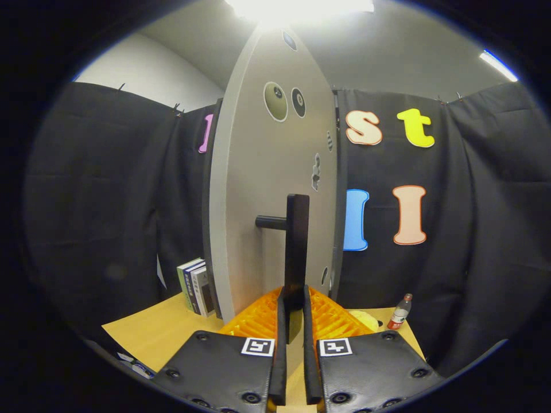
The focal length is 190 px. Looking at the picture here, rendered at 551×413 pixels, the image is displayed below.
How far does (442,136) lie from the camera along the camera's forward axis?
1.893 ft

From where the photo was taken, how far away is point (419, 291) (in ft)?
1.976

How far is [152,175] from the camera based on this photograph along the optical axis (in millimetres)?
914

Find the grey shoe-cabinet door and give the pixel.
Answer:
(265, 189)

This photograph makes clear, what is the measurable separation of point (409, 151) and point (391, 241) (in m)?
0.480

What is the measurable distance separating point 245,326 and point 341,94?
106.9 cm

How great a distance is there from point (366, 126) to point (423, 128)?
0.308 meters

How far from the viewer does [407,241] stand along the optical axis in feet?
2.138

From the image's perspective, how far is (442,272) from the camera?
55.2 cm

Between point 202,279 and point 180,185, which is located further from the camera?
point 180,185

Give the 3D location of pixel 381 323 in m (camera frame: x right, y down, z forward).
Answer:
(0.407, 0.539, 0.516)

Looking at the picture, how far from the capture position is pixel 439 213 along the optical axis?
0.592m

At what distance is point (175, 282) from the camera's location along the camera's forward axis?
0.938 meters

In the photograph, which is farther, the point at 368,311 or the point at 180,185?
the point at 180,185

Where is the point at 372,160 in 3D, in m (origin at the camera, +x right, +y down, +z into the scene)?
(0.414, -0.238, 0.721)

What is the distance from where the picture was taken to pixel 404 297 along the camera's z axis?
0.452 m

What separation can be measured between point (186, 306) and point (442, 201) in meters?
1.277
